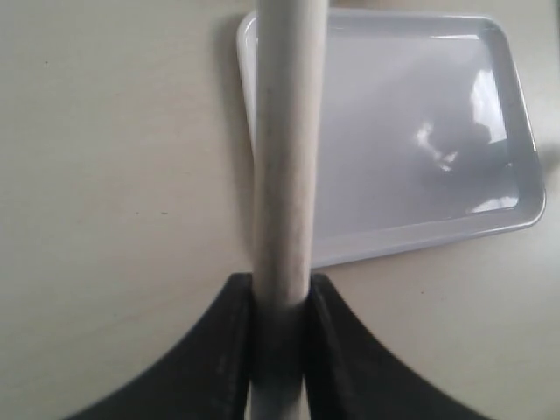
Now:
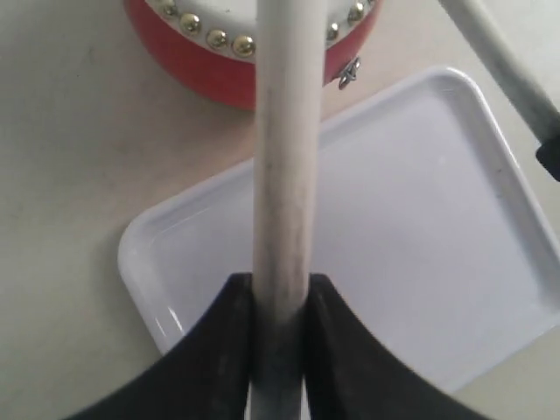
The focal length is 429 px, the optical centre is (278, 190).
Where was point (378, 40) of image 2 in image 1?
out of view
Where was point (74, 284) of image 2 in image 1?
[197, 42]
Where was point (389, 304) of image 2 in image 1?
[416, 164]
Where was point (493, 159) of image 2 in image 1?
[507, 98]
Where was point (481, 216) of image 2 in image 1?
[492, 133]
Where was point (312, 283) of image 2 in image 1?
on the gripper
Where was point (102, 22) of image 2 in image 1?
out of view
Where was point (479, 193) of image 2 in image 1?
[493, 117]
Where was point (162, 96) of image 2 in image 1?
out of view
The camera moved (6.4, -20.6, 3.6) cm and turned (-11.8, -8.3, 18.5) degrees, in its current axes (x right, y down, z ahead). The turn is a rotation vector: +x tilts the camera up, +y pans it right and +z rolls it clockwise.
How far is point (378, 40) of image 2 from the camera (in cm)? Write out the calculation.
Same point in image 1: out of view, so can't triangulate
Estimated depth ~ 29.2 cm
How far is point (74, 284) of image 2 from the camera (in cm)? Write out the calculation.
Same point in image 1: (197, 42)
Lens distortion: small
Without the rotation = (197, 42) rotated by (11.8, 8.3, -18.5) degrees = (195, -32)
Parallax in y = -32 - 284 = -316 px
Pixels from centre = -32 - 190 = -222 px
Depth = (focal length * move down - pixels from centre * move ahead) / parallax = (429 * (-20.6) - (-222) * 3.6) / (-316) = (-8837.4 - (-799.2)) / (-316) = -8038.2 / (-316) = 25.4 cm
